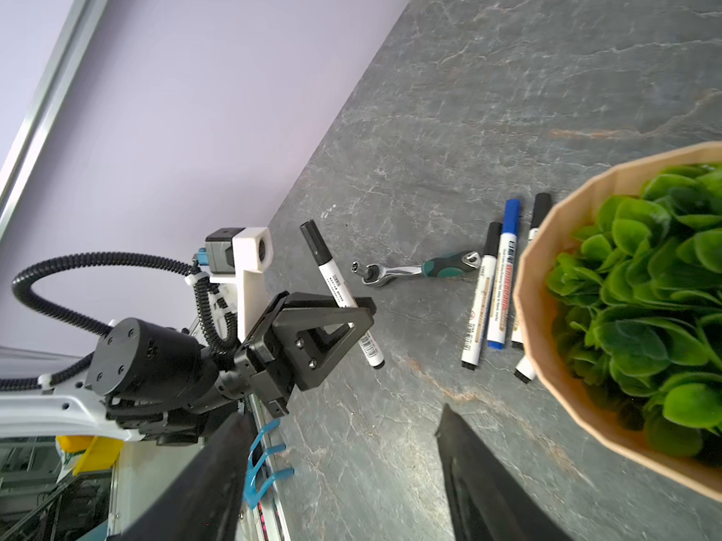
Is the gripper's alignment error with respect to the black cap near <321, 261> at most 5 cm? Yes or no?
Yes
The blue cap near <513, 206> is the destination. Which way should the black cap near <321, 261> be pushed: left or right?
Right
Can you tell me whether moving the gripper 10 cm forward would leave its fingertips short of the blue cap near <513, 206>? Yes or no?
Yes
